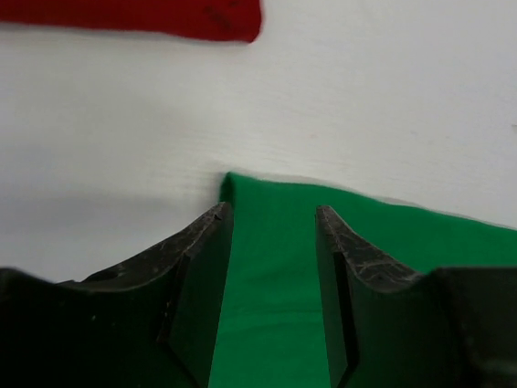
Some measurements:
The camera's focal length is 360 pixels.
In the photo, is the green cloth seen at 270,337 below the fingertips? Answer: Yes
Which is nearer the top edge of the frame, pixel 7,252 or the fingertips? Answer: The fingertips
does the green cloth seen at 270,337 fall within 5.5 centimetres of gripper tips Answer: No
